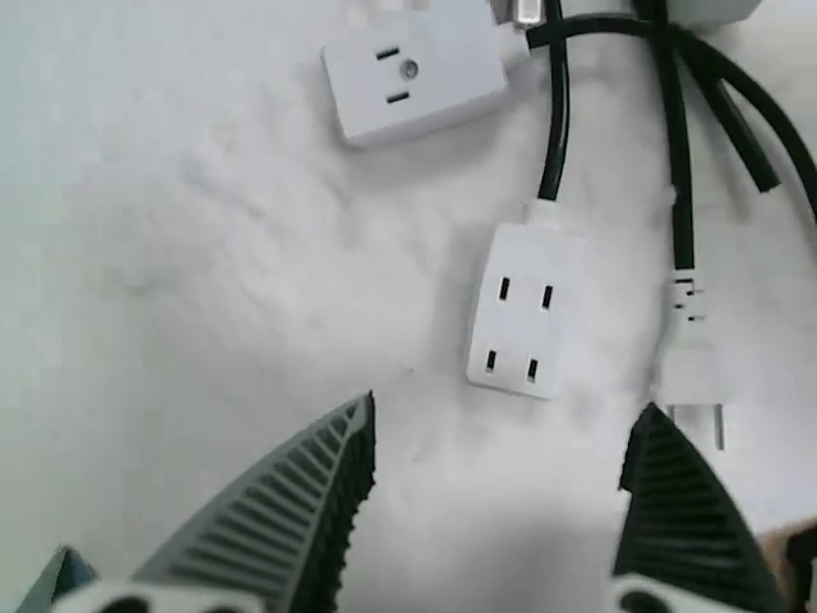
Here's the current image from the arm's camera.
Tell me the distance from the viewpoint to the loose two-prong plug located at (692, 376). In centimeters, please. 17.0 centimeters.
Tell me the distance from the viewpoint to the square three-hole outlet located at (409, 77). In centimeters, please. 16.6 centimeters.
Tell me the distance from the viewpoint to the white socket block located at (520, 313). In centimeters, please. 16.5 centimeters.
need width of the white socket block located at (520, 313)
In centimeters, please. It measures about 2.4 centimeters.
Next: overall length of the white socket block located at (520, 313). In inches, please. My estimate is 2.3 inches.
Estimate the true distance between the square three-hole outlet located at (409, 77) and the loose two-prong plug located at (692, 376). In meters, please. Close to 0.120 meters.
